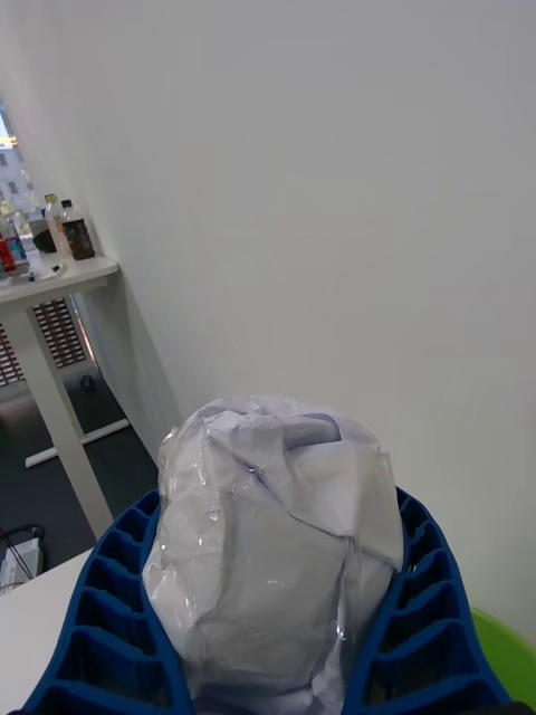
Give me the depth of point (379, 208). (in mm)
322 mm
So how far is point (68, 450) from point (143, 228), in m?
0.837 m
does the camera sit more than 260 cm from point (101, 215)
No
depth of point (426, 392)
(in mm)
345 mm
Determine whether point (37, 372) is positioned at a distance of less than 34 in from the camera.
No
